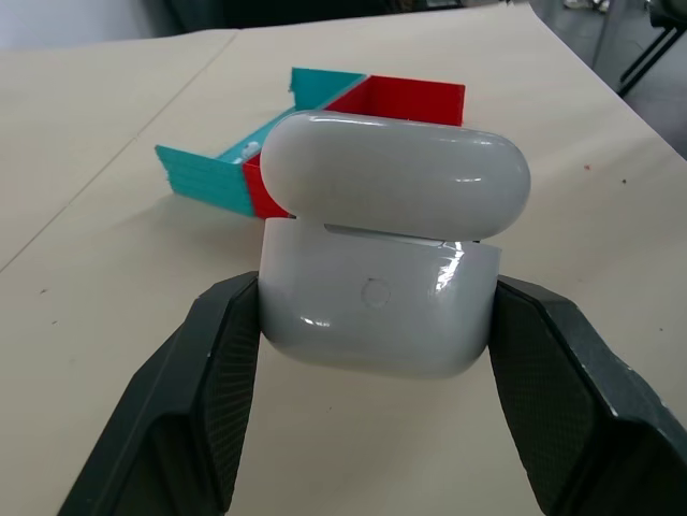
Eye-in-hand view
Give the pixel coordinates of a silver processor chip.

This image doesn't seem to have a silver processor chip in it.

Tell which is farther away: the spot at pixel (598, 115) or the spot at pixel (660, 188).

the spot at pixel (598, 115)

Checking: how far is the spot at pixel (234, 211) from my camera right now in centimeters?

28.9 cm

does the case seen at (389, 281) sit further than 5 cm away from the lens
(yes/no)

yes

